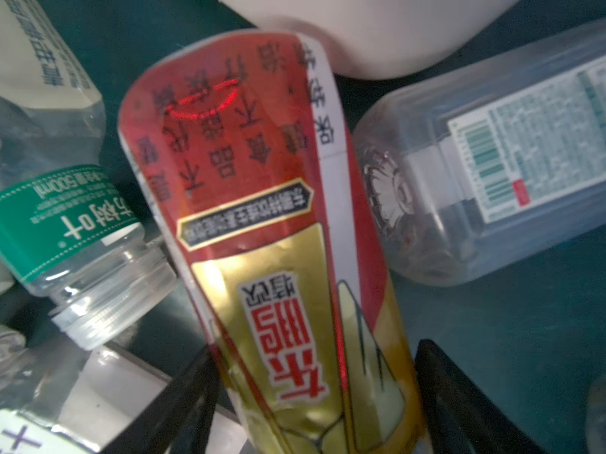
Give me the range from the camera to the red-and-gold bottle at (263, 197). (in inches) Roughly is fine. 2 inches.
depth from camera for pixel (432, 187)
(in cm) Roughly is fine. 6 centimetres.
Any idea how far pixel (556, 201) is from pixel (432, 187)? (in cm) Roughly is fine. 3 centimetres.
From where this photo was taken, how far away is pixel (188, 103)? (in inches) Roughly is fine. 2 inches.
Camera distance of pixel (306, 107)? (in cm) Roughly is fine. 6 centimetres.
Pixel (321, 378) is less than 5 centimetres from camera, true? No.
